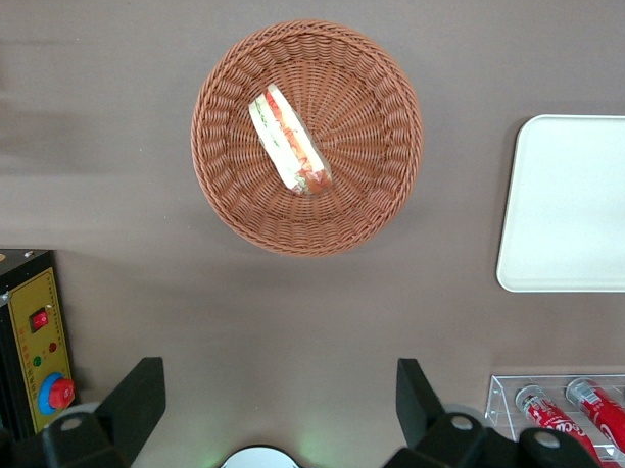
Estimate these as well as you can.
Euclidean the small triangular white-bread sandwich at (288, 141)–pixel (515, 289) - 42.6 cm
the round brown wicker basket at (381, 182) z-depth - 54.9 cm
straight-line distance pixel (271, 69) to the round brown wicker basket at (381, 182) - 20.7 cm
